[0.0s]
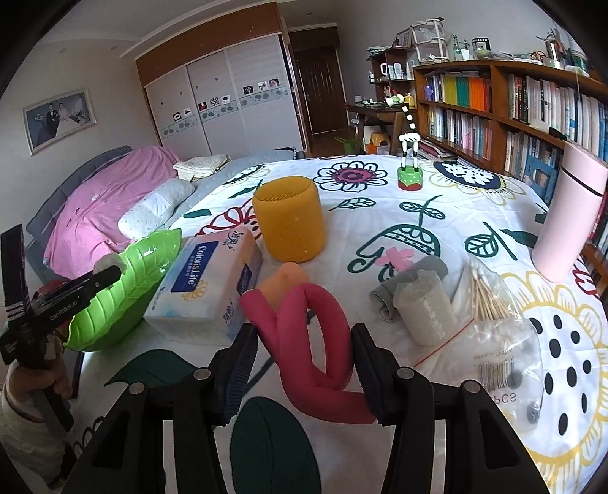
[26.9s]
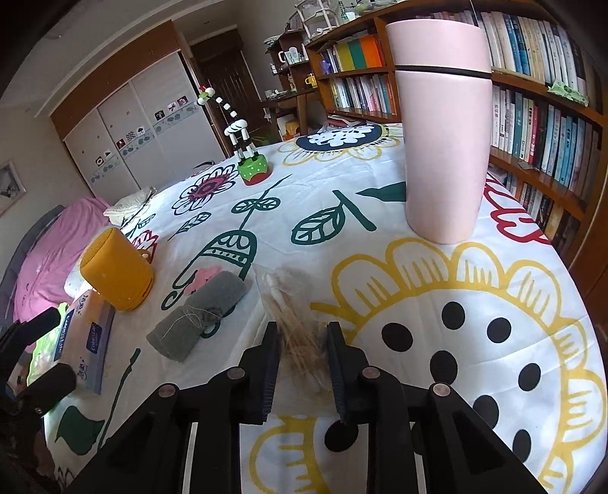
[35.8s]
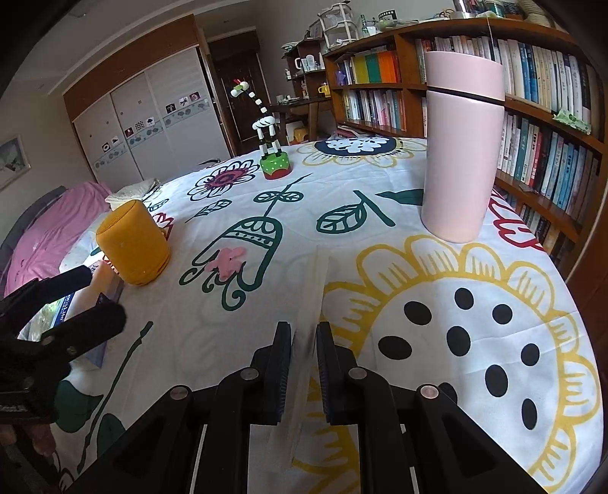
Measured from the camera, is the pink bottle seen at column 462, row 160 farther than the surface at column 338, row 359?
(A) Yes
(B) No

A

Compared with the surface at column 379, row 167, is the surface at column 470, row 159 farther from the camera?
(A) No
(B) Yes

A

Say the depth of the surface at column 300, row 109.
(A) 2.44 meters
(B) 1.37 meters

B

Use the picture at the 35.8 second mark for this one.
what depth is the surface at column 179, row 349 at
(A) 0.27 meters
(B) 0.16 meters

B

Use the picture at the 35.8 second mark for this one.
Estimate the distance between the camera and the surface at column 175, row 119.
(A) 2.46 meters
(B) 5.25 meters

A

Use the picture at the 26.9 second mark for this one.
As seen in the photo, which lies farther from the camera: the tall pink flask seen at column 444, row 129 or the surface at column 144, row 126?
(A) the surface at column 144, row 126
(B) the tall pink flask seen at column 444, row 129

A

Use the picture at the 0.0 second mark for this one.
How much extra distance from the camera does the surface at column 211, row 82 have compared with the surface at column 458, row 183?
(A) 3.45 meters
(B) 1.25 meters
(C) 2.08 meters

C

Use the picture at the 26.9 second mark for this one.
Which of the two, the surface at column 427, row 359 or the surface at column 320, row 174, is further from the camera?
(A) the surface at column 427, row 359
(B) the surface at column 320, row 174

B

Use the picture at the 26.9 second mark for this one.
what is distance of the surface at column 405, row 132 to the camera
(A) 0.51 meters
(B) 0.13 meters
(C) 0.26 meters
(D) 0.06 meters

B

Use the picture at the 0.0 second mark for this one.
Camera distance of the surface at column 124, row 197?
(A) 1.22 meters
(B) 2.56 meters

A

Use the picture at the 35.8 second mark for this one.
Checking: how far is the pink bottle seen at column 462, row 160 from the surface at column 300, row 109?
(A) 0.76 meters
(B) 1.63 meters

B

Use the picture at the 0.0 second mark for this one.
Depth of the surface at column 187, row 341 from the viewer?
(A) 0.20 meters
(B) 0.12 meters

A

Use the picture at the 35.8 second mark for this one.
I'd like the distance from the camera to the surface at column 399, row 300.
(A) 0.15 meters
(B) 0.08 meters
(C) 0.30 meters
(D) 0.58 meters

A

